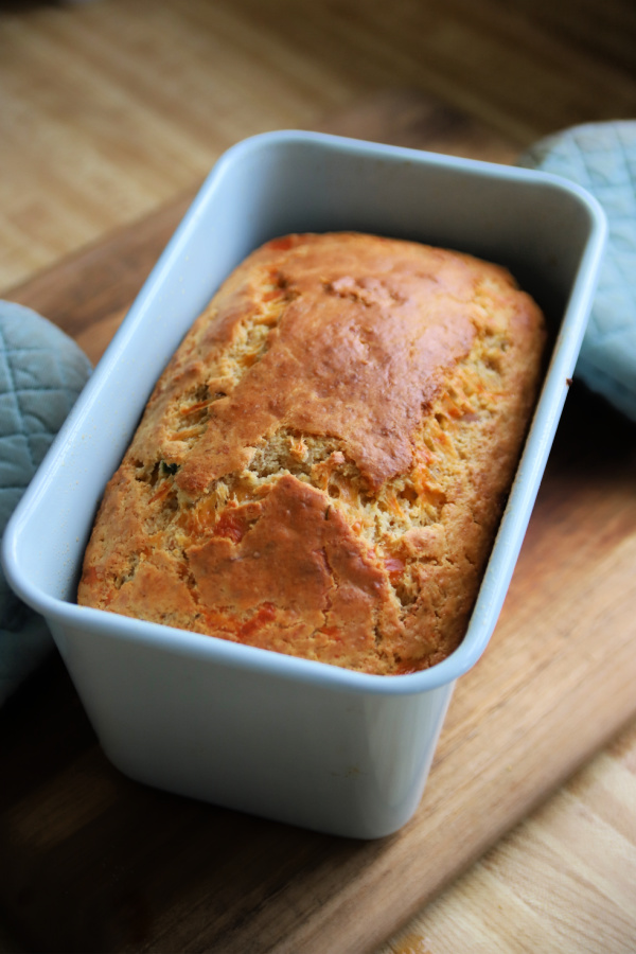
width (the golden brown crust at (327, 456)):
11.6 cm.
